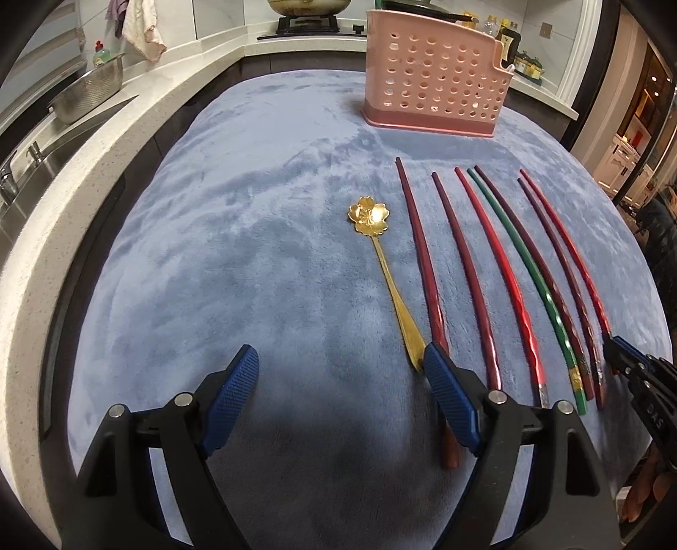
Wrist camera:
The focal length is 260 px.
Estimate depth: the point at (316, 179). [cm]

Depth: 20.2 centimetres.

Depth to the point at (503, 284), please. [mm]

It's 156 millimetres away.

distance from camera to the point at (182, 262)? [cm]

Looks like 14.9 centimetres.

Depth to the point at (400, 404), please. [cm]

The point at (400, 404) sits about 11.7 centimetres away.

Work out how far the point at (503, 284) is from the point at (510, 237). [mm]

Estimated: 52 millimetres.

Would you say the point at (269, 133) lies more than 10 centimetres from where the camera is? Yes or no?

yes

